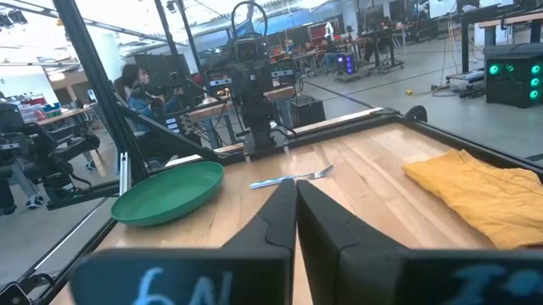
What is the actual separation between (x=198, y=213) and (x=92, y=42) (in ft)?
1.613

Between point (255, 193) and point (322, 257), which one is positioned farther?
point (255, 193)

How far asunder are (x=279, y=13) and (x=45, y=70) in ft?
12.472

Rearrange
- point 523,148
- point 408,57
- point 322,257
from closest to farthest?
point 322,257 < point 523,148 < point 408,57

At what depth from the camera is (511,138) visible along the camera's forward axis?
2281mm

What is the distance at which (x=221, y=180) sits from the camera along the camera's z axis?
60.3 centimetres

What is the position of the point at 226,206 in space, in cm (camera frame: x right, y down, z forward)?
(-8.8, 10.8, 54.9)

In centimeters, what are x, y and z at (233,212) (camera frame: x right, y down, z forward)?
(-6.9, 11.4, 51.9)

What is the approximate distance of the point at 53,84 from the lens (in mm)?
4304

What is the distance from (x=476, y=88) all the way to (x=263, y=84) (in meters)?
3.825

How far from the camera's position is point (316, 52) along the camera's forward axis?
15.702ft

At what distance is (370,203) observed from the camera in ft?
1.432

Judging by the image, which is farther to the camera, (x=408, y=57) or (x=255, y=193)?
(x=408, y=57)

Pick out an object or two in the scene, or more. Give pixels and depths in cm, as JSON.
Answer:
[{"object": "plate", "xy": [165, 193], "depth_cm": 67.8}]

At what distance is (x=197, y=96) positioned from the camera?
91.06 inches

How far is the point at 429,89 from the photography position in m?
3.874

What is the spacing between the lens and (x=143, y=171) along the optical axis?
30.10 inches

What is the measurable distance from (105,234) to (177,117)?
64.05 inches
